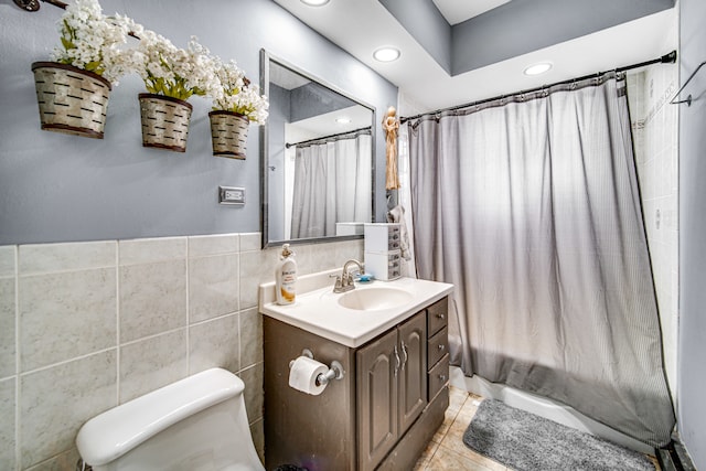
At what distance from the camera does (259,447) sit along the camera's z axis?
4.22 feet

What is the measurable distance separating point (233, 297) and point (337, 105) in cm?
121

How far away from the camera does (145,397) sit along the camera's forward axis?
0.94 metres

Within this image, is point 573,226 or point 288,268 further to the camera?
point 573,226

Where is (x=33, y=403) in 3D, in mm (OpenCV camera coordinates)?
(-861, 452, 764)

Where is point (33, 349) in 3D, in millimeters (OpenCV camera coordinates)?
(-862, 307, 765)

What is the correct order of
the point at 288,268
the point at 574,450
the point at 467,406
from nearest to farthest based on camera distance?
the point at 288,268
the point at 574,450
the point at 467,406

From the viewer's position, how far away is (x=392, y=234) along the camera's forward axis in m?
1.80

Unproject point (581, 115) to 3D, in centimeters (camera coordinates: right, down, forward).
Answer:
(130, -68, 161)

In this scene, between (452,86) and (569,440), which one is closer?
(569,440)

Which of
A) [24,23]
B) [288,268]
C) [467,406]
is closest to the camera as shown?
[24,23]

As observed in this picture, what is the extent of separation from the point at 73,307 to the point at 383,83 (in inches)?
80.5

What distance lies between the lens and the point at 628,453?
149 centimetres

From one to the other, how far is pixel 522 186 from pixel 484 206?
25cm

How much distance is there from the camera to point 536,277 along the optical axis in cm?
179

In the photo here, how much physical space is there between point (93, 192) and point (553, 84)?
226cm

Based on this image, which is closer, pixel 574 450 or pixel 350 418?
pixel 350 418

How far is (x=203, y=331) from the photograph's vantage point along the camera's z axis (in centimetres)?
110

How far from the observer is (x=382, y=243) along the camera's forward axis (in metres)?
1.79

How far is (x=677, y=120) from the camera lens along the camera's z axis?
1238 millimetres

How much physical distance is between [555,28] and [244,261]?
204 cm

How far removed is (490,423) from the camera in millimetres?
1745

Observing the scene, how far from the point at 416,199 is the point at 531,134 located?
834 mm
